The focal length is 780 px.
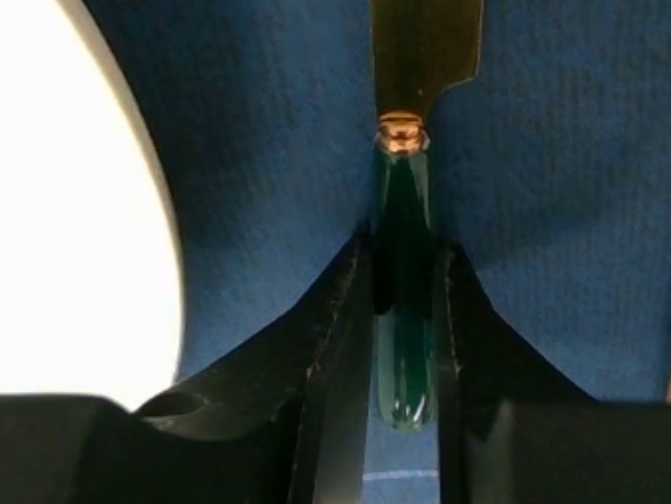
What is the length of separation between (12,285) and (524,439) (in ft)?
0.433

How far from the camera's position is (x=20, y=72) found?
0.105 meters

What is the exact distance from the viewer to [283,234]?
0.145 meters

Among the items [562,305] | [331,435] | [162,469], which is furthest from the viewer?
[562,305]

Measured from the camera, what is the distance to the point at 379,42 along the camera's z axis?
0.363 ft

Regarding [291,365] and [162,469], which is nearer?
[162,469]

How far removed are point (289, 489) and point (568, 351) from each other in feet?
0.359

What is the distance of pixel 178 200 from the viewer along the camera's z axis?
0.464 feet

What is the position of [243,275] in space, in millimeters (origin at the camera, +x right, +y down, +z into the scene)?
(-17, 4, 154)

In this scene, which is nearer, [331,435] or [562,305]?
[331,435]

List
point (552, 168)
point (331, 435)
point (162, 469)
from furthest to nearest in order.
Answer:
point (552, 168) > point (331, 435) > point (162, 469)

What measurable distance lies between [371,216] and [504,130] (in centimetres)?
2.9

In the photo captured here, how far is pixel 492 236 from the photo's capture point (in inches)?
5.59

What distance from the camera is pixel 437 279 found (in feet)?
0.413

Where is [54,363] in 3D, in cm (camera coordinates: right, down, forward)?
(-5.2, 2.0, 15.7)

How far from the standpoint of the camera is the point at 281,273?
0.503ft

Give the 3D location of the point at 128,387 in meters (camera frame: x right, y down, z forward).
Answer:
(-0.036, 0.023, 0.146)

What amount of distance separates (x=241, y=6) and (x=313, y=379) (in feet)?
0.186

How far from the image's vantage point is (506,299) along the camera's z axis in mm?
154

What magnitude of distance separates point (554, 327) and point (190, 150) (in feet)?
0.265

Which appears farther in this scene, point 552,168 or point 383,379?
point 383,379

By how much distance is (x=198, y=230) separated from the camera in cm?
14.6

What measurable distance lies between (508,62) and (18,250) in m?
0.089
